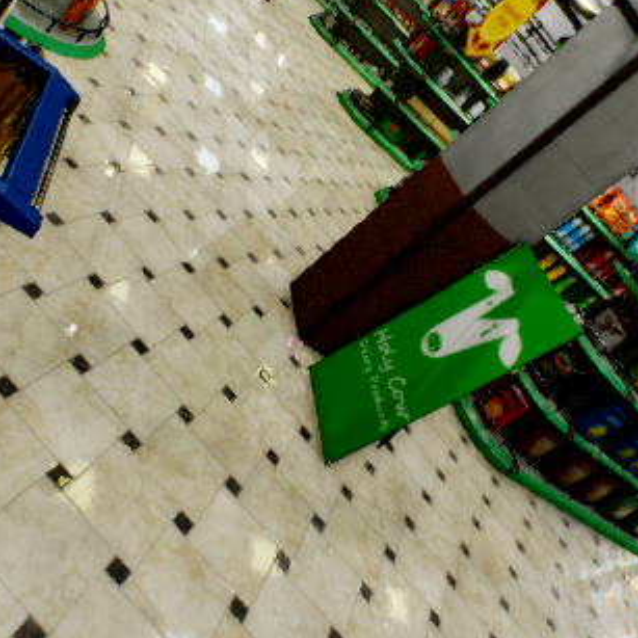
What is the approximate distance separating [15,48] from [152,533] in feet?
6.50

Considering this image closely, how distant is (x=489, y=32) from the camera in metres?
5.77

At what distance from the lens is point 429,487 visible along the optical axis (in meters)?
5.06

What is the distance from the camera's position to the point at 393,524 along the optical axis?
437 cm

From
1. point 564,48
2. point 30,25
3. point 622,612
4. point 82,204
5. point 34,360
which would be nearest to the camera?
point 34,360

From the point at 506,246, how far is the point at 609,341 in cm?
192

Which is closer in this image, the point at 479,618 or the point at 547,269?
the point at 479,618

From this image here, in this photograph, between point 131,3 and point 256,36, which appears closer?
point 131,3

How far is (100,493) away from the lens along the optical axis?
9.15 feet

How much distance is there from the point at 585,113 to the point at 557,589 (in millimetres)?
3854

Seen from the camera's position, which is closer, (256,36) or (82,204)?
(82,204)

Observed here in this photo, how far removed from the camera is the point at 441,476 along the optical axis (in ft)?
17.5

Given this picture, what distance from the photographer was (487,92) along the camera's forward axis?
1172 centimetres

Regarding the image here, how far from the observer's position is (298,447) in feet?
13.4

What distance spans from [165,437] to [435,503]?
2.46m

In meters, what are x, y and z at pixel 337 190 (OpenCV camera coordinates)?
(0.21, -1.58, 8.03)

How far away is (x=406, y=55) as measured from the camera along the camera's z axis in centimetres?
1074

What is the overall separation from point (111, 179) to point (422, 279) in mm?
2234

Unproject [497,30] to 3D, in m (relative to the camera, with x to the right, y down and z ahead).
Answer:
(1.53, -2.50, 5.69)

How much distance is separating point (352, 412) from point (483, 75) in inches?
347

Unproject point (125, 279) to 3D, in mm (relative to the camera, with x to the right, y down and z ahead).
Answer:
(-1126, -236, 3801)

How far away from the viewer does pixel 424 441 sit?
18.0 feet

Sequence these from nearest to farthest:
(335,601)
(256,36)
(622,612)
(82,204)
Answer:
1. (335,601)
2. (82,204)
3. (622,612)
4. (256,36)
